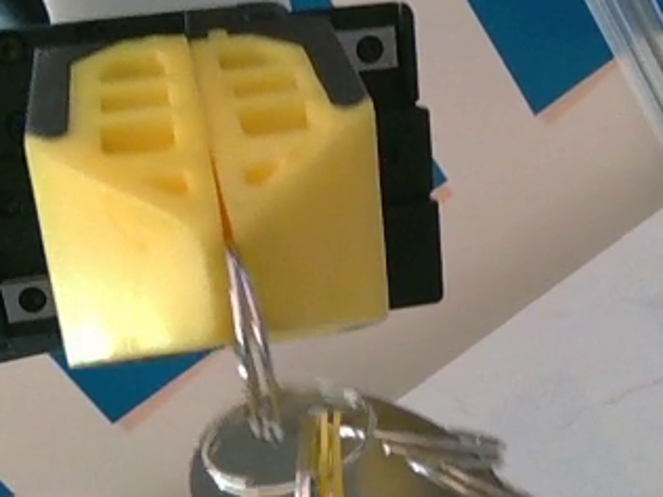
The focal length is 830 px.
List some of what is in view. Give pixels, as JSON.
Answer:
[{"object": "keyring", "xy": [250, 338]}, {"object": "small ring", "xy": [238, 456]}]

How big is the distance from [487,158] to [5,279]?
70.0 cm

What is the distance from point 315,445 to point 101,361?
0.06 metres

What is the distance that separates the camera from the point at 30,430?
0.80 meters

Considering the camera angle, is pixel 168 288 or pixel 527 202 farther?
pixel 527 202

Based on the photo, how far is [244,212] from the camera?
9.9cm

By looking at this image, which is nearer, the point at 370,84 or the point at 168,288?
the point at 168,288

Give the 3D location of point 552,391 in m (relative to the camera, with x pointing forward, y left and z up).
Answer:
(0.674, -0.181, -0.117)

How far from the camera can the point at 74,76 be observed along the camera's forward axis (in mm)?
130

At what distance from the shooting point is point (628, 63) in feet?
2.73

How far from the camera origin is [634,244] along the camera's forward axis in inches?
30.84

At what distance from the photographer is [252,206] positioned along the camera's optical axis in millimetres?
100

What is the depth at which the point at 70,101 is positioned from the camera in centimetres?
12.3

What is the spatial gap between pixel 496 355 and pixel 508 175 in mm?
191

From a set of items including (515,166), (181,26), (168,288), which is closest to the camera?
(168,288)

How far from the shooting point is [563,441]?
616 mm

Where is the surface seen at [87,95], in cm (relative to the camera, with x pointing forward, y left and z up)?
(12.5, 3.7, 2.3)
